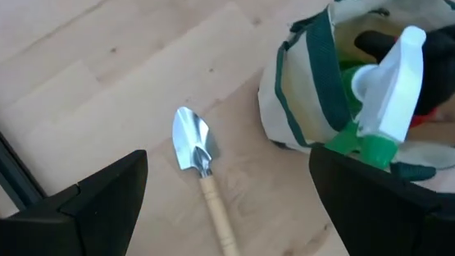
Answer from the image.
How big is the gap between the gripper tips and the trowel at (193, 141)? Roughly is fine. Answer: Approximately 20 cm
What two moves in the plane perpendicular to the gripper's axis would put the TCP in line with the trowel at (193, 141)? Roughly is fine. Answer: Left: 2 cm; down: 8 cm
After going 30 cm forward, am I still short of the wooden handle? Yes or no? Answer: No
